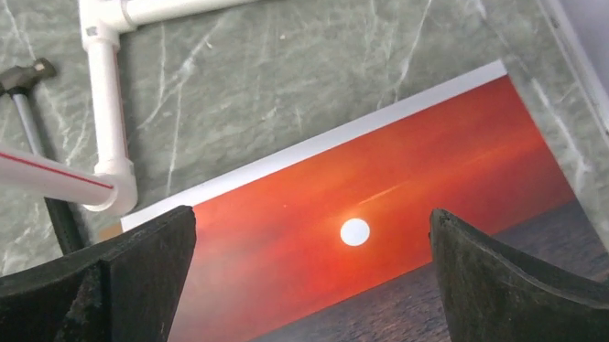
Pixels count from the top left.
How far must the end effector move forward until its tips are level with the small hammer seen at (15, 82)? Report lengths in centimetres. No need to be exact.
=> Still 24 centimetres.
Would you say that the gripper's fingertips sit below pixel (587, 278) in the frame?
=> No.
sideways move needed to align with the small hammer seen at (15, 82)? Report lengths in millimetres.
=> Maybe 309 millimetres left.
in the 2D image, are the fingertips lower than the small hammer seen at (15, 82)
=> Yes.
